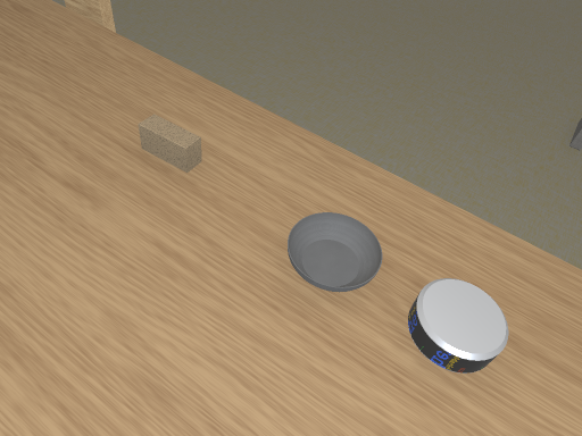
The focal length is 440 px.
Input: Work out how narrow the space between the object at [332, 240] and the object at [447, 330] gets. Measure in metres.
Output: 0.04
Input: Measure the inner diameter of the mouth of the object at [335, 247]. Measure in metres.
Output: 0.10
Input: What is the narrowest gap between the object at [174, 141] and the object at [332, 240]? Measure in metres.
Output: 0.16
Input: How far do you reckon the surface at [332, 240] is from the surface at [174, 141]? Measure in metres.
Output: 0.22
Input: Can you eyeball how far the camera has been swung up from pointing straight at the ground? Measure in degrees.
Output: 43
